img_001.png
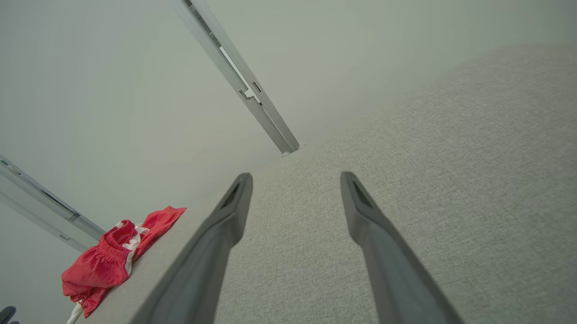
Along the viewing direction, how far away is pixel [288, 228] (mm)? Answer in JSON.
{"estimate_mm": 287}
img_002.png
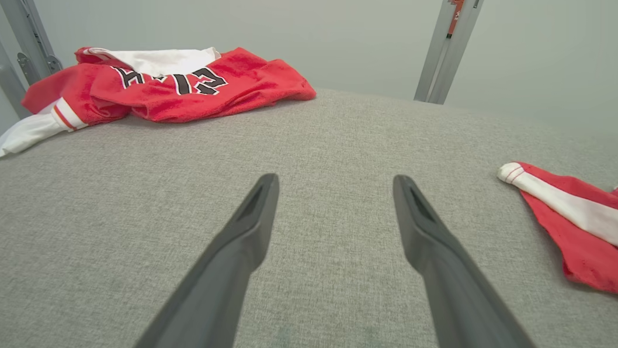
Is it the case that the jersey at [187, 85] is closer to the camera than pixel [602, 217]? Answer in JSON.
{"estimate": false}
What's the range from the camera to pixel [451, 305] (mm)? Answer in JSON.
{"estimate_mm": 62}
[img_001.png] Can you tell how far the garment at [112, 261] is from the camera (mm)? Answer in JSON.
{"estimate_mm": 446}
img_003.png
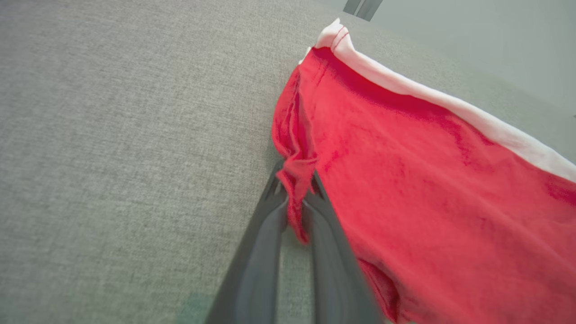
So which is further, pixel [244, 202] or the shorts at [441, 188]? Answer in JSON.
{"estimate": "shorts at [441, 188]"}
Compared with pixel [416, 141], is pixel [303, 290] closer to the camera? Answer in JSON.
{"estimate": true}
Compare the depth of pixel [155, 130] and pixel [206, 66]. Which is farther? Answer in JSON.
{"estimate": "pixel [206, 66]"}
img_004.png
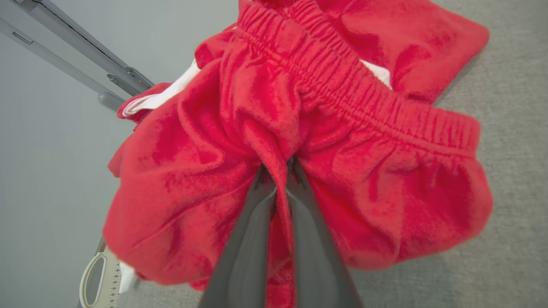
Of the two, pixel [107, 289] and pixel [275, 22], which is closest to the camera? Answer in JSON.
{"estimate": "pixel [275, 22]"}
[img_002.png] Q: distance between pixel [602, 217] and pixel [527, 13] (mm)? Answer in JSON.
{"estimate_mm": 557}
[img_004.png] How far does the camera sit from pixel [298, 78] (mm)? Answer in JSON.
{"estimate_mm": 91}
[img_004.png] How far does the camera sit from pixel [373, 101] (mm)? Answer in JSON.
{"estimate_mm": 86}
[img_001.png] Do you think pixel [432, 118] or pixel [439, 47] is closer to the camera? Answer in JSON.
{"estimate": "pixel [432, 118]"}
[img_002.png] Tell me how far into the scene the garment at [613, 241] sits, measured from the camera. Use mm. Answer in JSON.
{"estimate_mm": 186}
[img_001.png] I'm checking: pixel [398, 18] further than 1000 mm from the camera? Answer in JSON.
{"estimate": false}
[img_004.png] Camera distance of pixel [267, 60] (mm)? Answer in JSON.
{"estimate_mm": 94}
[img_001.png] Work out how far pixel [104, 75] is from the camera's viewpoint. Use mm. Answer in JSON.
{"estimate_mm": 698}
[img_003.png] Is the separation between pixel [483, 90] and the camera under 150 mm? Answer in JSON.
{"estimate": false}
